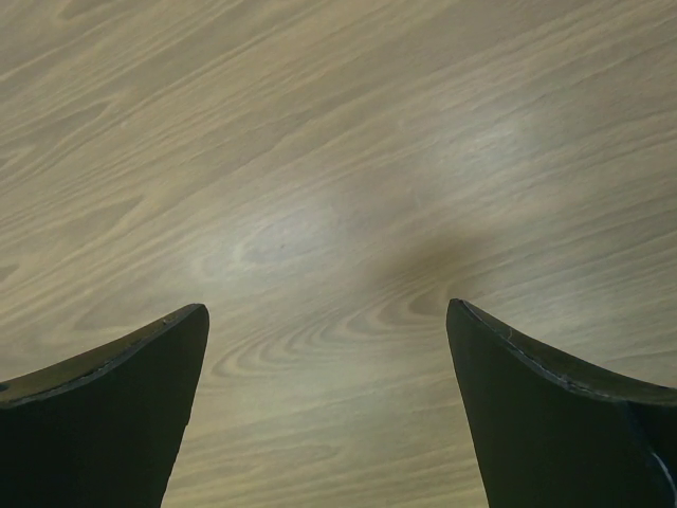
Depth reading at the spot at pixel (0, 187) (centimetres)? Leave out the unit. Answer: 33
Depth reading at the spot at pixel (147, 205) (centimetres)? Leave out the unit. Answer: 30
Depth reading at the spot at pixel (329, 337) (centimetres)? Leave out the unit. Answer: 27
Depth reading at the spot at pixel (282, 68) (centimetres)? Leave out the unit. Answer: 26
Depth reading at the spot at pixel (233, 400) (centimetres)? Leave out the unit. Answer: 30
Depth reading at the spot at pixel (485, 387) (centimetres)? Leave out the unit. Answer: 11
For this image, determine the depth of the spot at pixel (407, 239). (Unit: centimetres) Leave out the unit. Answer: 25
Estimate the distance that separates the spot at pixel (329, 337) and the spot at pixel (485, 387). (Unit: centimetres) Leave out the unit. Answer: 17
